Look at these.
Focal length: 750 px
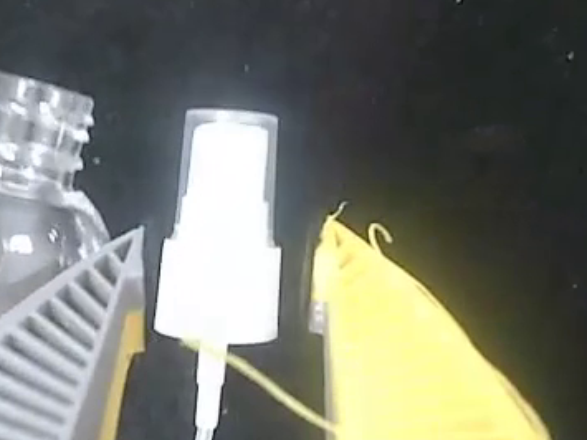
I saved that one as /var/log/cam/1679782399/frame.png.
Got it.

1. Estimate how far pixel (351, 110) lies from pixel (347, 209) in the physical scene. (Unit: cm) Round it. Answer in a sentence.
The direct distance between pixel (347, 209) and pixel (351, 110) works out to 2 centimetres.
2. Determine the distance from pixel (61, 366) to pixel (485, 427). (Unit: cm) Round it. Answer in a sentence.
Measured point to point, pixel (61, 366) and pixel (485, 427) are 5 centimetres apart.
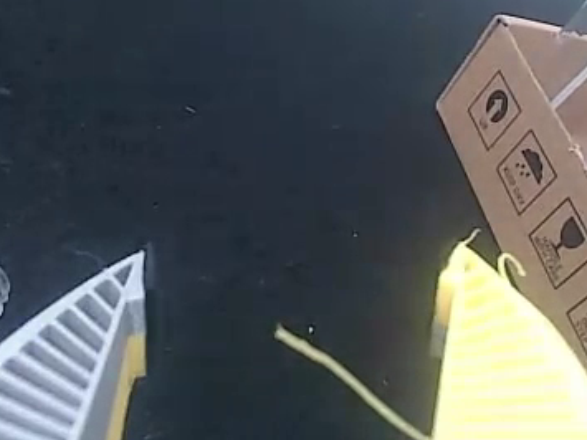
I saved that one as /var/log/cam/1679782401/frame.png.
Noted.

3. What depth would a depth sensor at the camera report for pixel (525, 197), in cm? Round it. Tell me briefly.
The distance between the lens and pixel (525, 197) is 32 centimetres.
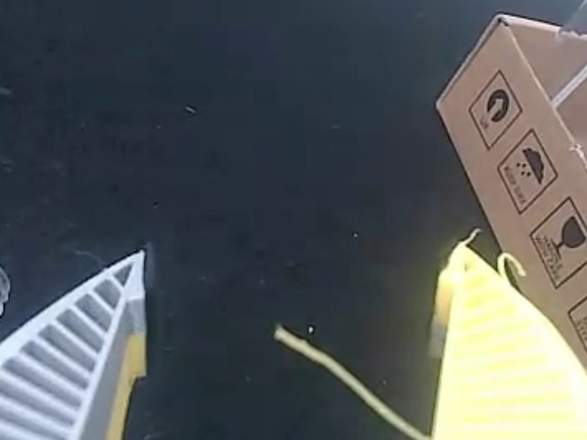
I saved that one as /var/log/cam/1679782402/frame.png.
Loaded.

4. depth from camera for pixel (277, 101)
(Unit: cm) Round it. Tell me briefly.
The distance from the camera to pixel (277, 101) is 34 centimetres.
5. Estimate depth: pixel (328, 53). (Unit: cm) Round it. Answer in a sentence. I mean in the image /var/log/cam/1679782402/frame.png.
The distance between the camera and pixel (328, 53) comes out to 37 centimetres.
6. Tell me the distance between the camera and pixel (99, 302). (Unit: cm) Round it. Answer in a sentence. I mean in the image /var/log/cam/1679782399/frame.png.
From the look of it, pixel (99, 302) is 11 centimetres from the camera.
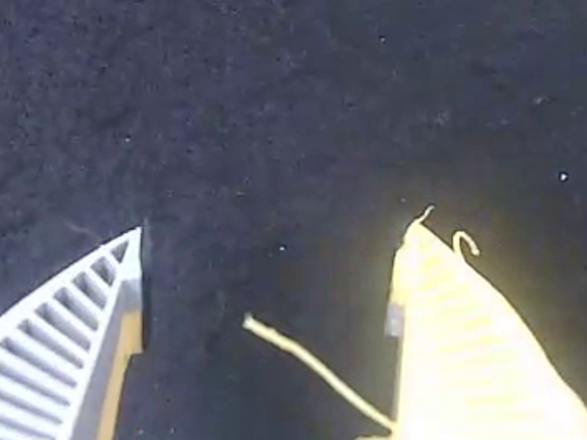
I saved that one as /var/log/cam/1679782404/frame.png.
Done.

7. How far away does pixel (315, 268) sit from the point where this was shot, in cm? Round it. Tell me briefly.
Pixel (315, 268) has a depth from the camera of 19 centimetres.
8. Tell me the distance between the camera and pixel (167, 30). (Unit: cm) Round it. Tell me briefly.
The z-distance from the camera to pixel (167, 30) is 21 centimetres.
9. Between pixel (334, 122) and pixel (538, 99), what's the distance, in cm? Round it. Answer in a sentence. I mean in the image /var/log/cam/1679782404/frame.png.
A straight line from pixel (334, 122) to pixel (538, 99) would be 6 centimetres long.
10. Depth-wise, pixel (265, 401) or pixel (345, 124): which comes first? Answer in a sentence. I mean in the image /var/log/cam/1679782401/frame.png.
For pixel (265, 401) versus pixel (345, 124), closer to the camera is pixel (265, 401).
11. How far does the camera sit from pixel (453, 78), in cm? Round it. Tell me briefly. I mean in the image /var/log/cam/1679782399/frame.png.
From the lens, pixel (453, 78) is about 16 centimetres away.
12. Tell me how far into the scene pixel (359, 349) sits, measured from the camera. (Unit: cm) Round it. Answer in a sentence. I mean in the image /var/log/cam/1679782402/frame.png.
Seen from the camera, pixel (359, 349) lies at a depth of 28 centimetres.
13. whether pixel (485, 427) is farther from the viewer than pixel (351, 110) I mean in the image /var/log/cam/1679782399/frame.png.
No
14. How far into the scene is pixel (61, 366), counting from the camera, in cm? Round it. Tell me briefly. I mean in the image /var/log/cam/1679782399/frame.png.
Along the camera's viewing axis, pixel (61, 366) is 10 centimetres out.
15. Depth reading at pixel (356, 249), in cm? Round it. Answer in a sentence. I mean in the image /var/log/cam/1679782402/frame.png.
The estimated depth of pixel (356, 249) from the camera is 31 centimetres.
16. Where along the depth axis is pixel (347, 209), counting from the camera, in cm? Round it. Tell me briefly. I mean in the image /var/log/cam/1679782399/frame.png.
Looking through the camera, pixel (347, 209) is about 16 centimetres away.
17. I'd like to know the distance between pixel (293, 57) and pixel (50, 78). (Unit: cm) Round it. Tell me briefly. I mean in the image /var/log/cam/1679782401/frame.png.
distance from pixel (293, 57) to pixel (50, 78) is roughly 12 centimetres
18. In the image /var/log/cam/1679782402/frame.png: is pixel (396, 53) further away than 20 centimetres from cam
Yes
